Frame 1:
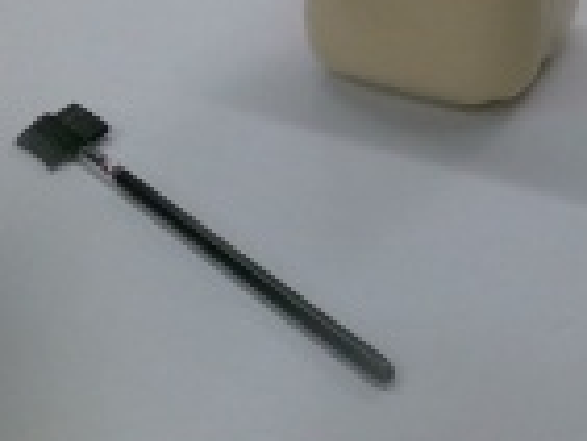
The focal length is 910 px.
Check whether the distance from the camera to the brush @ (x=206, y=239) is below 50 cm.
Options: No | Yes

Yes

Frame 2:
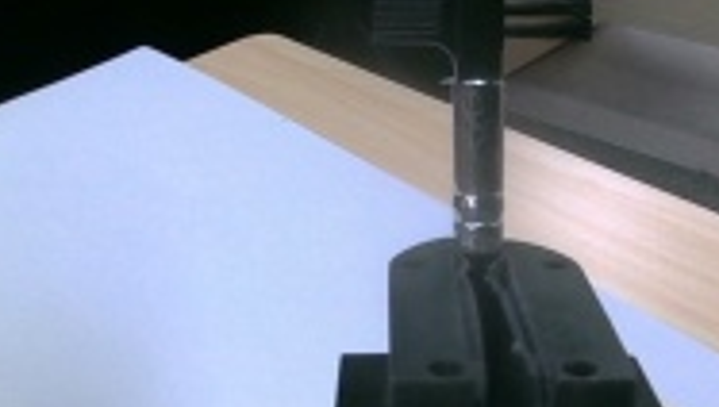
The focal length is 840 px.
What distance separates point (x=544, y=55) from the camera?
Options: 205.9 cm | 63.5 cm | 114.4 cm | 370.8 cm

205.9 cm

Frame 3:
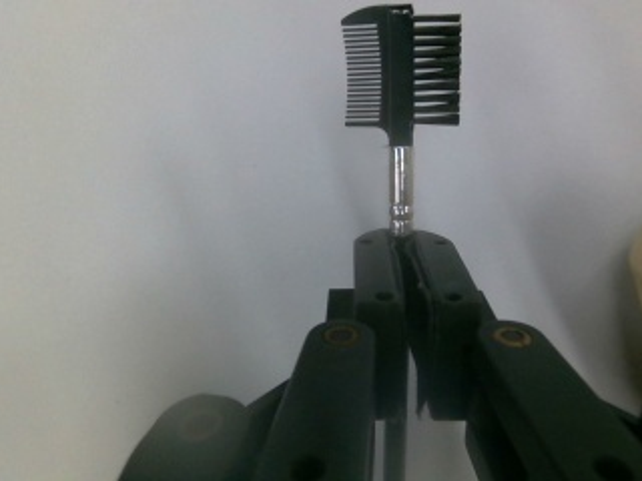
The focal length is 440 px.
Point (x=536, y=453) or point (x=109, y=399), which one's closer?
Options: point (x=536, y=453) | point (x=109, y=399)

point (x=536, y=453)

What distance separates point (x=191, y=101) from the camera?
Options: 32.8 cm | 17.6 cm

17.6 cm

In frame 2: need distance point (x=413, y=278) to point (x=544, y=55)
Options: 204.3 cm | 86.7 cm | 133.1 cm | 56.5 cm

204.3 cm

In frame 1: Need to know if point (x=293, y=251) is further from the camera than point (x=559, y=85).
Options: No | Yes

No

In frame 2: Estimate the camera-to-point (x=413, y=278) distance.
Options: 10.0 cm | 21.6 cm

10.0 cm

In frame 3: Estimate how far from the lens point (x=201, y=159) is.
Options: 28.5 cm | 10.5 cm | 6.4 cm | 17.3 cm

17.3 cm

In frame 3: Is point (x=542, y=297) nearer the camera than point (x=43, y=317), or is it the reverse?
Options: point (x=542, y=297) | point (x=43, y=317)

point (x=542, y=297)

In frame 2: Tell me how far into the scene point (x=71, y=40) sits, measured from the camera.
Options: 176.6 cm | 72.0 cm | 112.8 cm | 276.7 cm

112.8 cm

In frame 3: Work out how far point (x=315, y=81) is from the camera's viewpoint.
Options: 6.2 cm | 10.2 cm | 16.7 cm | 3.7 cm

16.7 cm

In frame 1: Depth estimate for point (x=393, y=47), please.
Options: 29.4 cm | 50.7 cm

29.4 cm

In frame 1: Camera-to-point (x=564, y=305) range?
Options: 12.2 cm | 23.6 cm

23.6 cm

